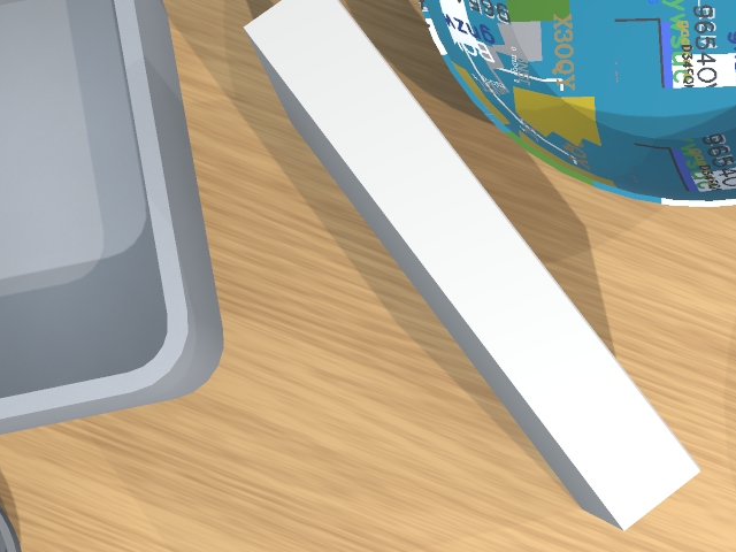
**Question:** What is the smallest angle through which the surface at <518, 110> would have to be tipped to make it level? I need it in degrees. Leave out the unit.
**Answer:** 53

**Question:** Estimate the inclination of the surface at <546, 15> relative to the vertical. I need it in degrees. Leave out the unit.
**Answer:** 90

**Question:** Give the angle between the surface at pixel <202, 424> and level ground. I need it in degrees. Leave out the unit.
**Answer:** 0

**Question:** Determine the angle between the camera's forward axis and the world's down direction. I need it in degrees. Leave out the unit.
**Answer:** 9

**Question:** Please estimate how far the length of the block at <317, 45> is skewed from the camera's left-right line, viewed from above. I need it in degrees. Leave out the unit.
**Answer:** 54

